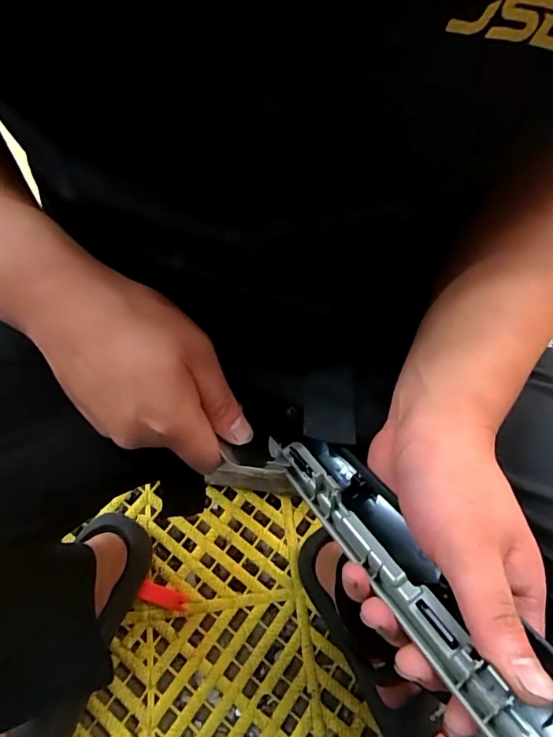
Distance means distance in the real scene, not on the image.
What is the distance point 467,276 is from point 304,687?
0.555 metres

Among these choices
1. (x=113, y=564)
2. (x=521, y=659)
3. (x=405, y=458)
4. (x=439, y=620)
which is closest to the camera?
(x=521, y=659)

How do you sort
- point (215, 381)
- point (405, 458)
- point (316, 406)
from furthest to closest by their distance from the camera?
1. point (316, 406)
2. point (215, 381)
3. point (405, 458)

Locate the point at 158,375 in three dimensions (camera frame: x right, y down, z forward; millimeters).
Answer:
(-60, 4, 241)

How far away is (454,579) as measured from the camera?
8.14 inches

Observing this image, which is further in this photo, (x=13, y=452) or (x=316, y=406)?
(x=316, y=406)

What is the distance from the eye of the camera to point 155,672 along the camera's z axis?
1.959ft

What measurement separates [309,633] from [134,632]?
229mm

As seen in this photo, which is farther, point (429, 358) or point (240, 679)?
point (240, 679)

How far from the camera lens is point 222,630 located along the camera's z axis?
619 mm

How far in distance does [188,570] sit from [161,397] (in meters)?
0.486

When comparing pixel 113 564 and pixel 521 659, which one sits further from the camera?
pixel 113 564

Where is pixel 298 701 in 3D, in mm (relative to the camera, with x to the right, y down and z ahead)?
(28, 413, 583)

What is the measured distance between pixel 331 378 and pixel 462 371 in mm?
89

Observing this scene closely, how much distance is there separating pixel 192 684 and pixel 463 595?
20.77 inches

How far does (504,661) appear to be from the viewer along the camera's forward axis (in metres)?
0.185

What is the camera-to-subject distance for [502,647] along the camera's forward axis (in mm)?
187

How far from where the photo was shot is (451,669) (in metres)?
0.203

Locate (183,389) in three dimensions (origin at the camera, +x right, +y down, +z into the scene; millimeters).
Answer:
(-49, 11, 248)

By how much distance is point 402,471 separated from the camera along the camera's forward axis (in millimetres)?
241

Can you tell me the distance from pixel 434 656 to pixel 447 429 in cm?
10.4

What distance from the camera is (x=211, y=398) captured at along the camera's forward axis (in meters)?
0.267

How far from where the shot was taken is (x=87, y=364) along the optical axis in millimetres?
240
